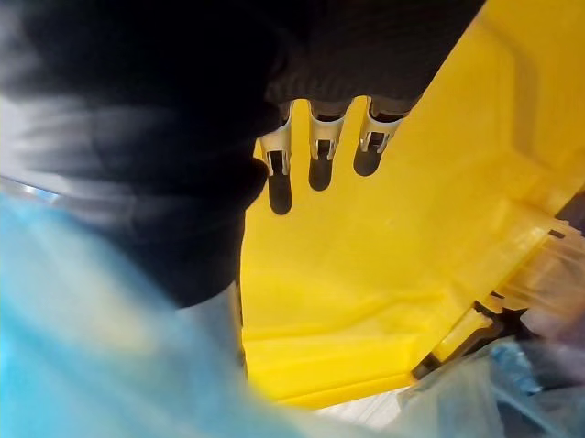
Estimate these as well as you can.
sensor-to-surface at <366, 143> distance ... 0.137 m
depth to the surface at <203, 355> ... 0.072 m
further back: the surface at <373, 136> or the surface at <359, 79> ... the surface at <373, 136>
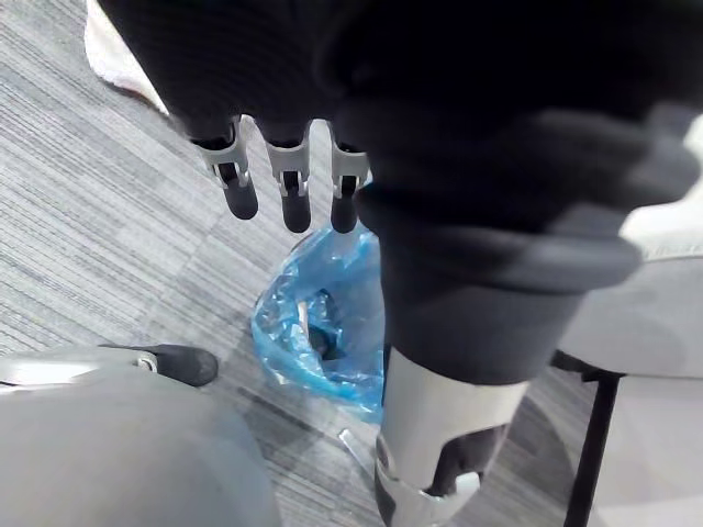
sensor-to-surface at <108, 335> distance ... 0.486 m
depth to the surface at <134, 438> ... 0.151 m
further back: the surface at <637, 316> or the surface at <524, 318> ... the surface at <637, 316>
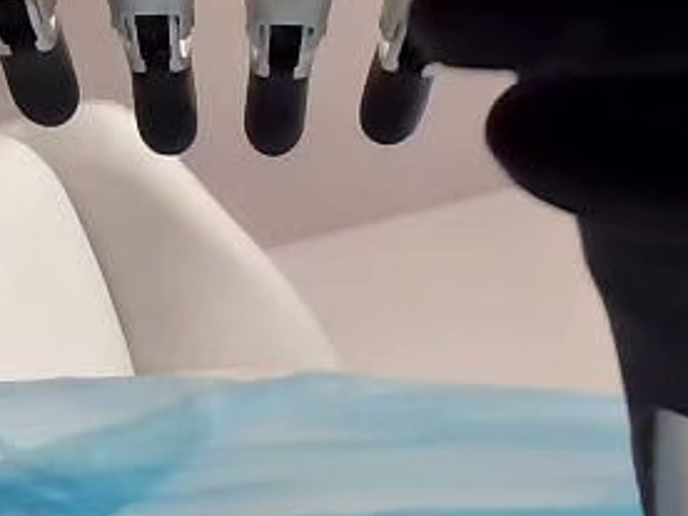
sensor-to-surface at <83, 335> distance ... 0.898 m
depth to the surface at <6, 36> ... 0.145 m
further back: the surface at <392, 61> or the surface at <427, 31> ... the surface at <392, 61>
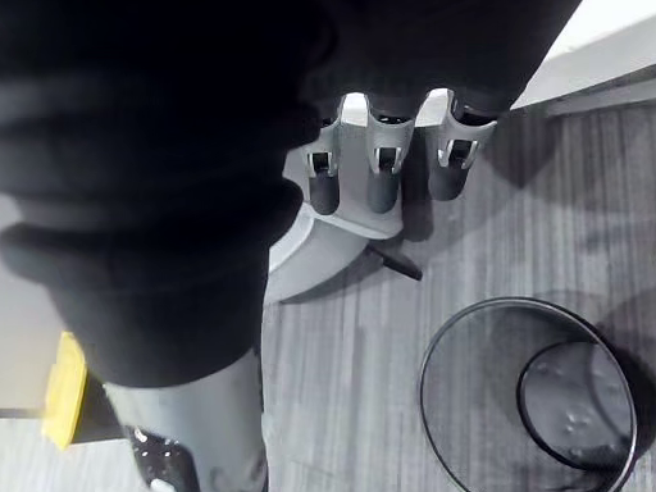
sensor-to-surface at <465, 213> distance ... 0.816 m
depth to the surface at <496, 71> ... 0.088 m
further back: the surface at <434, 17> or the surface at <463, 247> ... the surface at <463, 247>
